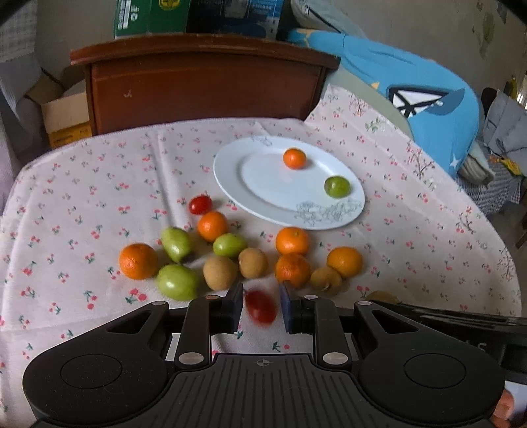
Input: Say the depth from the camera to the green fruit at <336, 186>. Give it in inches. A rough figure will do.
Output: 12
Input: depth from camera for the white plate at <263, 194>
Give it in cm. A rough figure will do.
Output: 29
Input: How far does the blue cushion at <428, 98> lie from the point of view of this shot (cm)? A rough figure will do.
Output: 27
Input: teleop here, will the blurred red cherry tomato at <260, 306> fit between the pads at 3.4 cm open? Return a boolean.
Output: True
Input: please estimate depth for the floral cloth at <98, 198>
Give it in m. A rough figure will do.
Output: 0.24
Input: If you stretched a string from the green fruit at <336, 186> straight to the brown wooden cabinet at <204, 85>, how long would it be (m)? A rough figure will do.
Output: 0.28
